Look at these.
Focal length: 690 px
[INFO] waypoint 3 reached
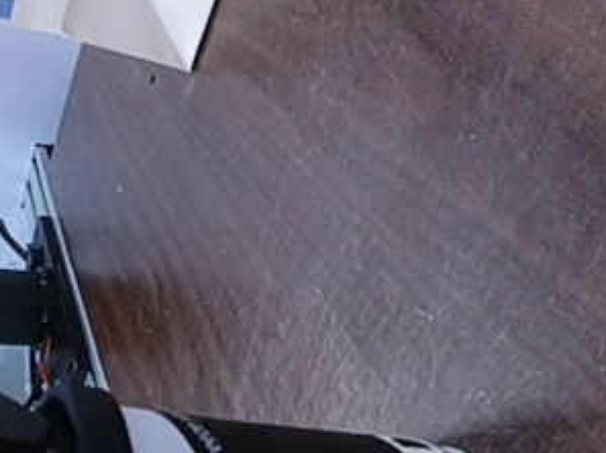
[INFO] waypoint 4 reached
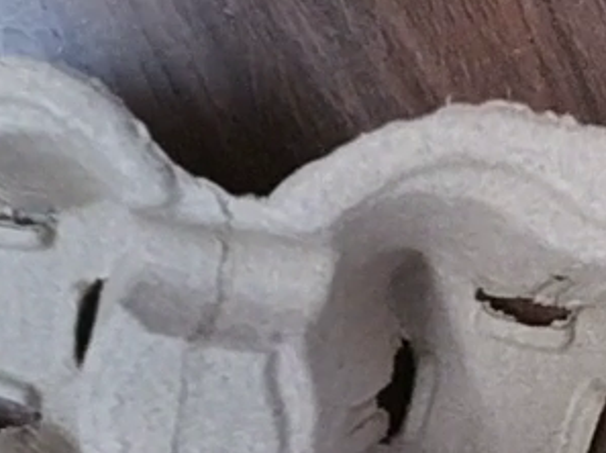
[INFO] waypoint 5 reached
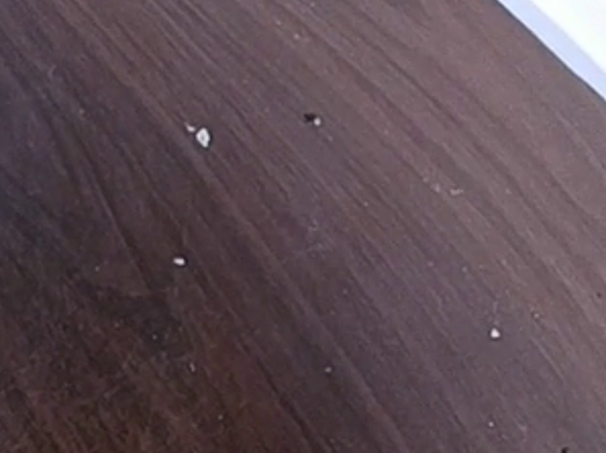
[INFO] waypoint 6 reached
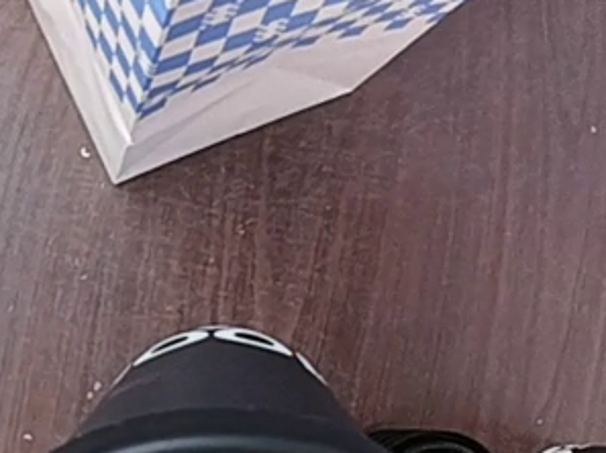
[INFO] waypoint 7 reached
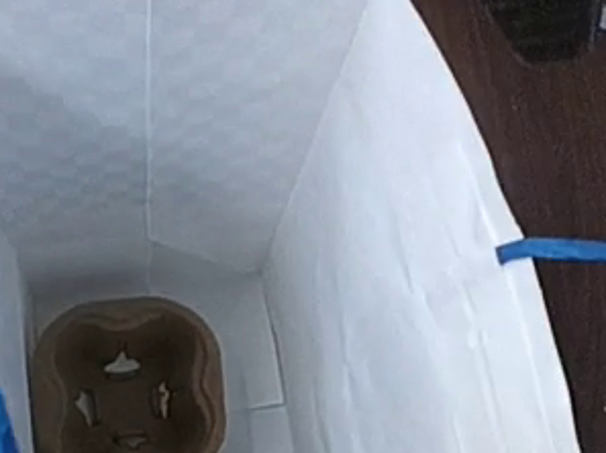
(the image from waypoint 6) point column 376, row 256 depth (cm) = 39.6
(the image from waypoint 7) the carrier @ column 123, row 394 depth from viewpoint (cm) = 40.0
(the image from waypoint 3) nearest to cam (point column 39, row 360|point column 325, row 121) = point column 325, row 121
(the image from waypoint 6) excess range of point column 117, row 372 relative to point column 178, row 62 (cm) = 12.6
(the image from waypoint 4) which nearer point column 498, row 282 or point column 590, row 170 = point column 590, row 170
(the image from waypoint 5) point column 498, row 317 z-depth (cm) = 26.2
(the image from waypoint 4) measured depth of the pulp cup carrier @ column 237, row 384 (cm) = 9.7
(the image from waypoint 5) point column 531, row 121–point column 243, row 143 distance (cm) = 13.3
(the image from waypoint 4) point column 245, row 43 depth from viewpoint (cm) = 13.8
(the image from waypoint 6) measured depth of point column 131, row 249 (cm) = 35.0
